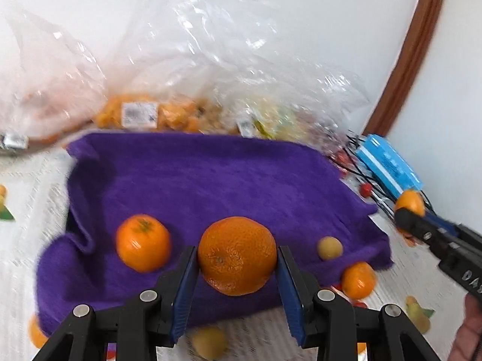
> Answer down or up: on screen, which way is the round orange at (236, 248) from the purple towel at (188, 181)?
down
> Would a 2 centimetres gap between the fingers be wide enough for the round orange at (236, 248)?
no
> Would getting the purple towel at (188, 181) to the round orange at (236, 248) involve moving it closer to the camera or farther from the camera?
closer
